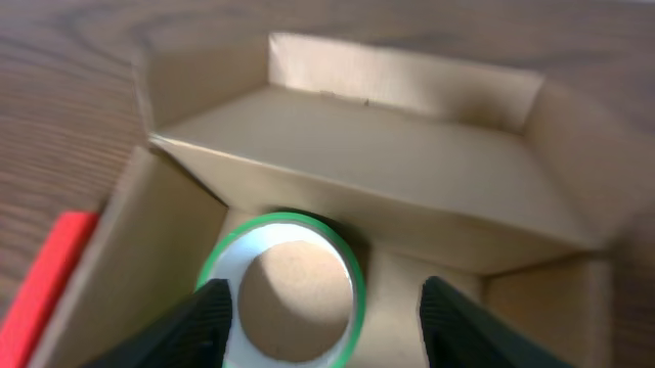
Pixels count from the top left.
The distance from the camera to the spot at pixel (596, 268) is 12.0 centimeters.
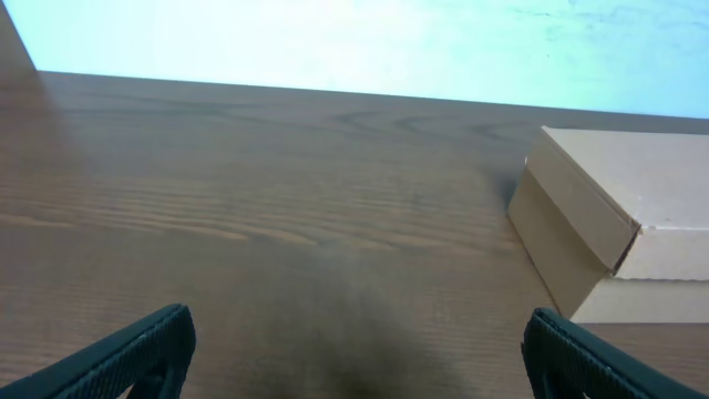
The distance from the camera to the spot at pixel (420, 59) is 55.9 centimeters.
